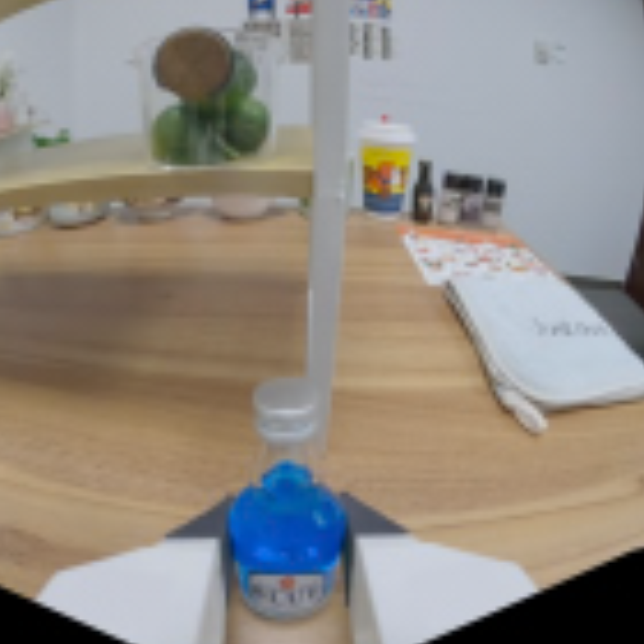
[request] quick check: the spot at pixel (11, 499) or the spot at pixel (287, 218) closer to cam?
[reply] the spot at pixel (11, 499)
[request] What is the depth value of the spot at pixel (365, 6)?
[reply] roughly 1453 millimeters
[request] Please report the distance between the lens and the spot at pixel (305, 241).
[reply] roughly 518 millimeters
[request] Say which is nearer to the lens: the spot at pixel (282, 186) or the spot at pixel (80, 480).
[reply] the spot at pixel (282, 186)
